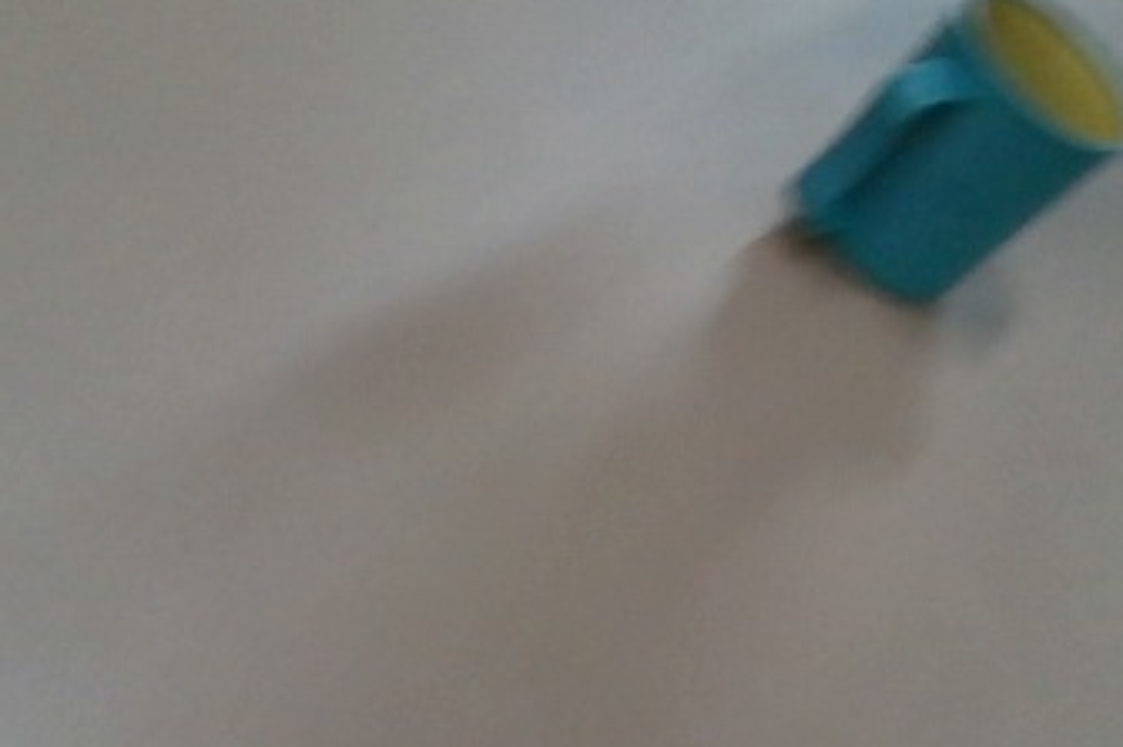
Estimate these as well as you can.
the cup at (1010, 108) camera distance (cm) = 44.3
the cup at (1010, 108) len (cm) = 12.1
